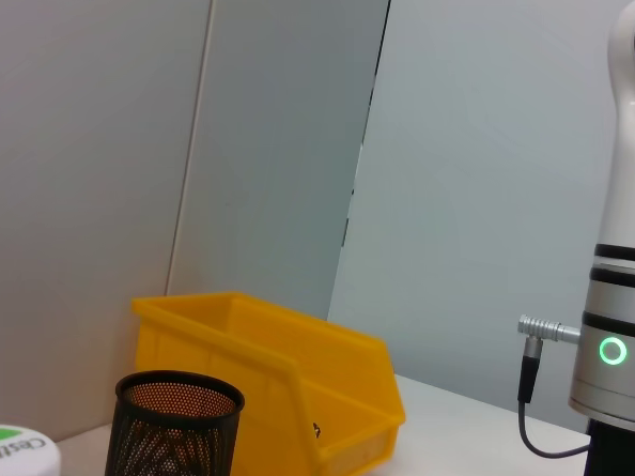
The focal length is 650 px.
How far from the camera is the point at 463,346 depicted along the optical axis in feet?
3.11

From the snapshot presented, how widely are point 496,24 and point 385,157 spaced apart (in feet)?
0.78

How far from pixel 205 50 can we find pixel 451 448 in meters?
0.47

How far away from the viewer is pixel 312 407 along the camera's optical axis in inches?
24.08

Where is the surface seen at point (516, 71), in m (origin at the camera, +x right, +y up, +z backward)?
(0.276, 0.231, -0.917)

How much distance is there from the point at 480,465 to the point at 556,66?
550mm

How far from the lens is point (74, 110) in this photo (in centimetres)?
49.0

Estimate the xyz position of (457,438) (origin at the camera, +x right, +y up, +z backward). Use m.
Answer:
(0.153, -0.221, -0.723)

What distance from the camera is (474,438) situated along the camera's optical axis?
2.405 ft

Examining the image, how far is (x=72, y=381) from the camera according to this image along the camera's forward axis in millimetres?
545

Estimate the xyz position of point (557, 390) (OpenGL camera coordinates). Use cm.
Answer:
(33.7, -21.6, -93.0)

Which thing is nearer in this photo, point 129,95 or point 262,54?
point 129,95

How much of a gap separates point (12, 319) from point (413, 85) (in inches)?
25.84

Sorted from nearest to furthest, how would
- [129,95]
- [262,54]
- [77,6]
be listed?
[77,6] → [129,95] → [262,54]

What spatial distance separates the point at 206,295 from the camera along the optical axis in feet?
2.11

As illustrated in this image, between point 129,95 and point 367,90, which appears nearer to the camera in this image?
point 129,95

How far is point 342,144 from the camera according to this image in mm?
908

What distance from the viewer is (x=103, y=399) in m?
0.58

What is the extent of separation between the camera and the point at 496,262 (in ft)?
3.06

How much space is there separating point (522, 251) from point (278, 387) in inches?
21.74

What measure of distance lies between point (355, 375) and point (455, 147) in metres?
0.46

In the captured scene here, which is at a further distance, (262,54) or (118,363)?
(262,54)

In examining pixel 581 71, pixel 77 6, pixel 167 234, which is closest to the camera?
pixel 77 6
